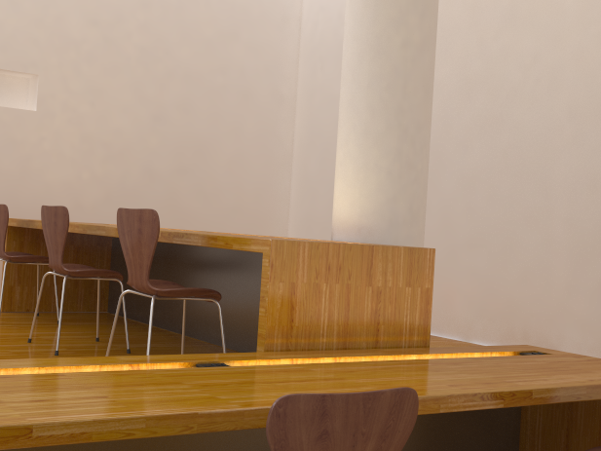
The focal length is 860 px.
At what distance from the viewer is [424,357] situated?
312 centimetres

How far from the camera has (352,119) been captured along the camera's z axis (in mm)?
3882

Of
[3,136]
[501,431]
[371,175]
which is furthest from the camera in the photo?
[3,136]

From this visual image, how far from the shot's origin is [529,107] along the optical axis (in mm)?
5301

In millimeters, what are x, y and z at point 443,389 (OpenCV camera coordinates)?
(396, 454, 2414)

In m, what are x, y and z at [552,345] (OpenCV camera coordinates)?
(1.46, 0.69, 5.06)

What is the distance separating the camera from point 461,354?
322cm

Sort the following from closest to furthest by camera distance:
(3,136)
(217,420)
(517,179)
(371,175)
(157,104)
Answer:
(217,420), (371,175), (517,179), (3,136), (157,104)

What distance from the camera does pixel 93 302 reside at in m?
5.85

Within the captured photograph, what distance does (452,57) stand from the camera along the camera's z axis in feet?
19.2

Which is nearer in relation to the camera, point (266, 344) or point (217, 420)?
point (217, 420)

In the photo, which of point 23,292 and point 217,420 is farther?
point 23,292

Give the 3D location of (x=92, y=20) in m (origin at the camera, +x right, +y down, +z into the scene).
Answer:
(-1.54, -1.51, 6.32)

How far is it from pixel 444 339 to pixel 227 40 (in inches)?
119

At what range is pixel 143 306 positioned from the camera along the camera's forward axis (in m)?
5.44

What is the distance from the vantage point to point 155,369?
2.41m

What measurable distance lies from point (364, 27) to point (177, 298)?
4.82ft

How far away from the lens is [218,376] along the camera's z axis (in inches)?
93.2

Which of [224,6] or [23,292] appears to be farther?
[224,6]

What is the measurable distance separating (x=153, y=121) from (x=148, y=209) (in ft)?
11.6

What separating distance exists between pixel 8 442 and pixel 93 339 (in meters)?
2.95

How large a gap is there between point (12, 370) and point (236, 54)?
5.09m

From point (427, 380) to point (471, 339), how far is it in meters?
3.13
